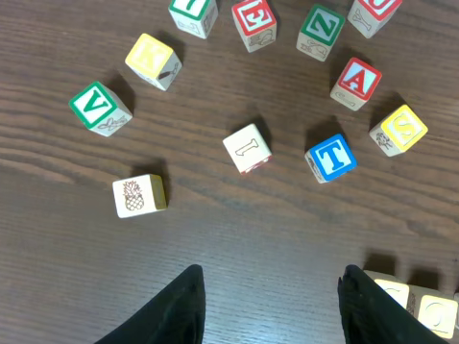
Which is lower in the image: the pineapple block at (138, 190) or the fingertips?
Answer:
the fingertips
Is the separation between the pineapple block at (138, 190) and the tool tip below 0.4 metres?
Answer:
yep
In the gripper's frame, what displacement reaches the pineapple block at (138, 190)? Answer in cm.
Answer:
left by 10 centimetres, down by 5 centimetres, forward by 14 centimetres
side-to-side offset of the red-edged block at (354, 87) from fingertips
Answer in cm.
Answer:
right by 7 centimetres
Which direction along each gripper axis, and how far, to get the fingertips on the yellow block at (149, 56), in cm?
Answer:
left by 10 centimetres, up by 5 centimetres, forward by 20 centimetres
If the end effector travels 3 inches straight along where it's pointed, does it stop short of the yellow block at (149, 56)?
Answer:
yep
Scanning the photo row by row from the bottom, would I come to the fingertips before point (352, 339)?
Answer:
nope
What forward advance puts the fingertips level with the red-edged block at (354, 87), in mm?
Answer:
193 millimetres
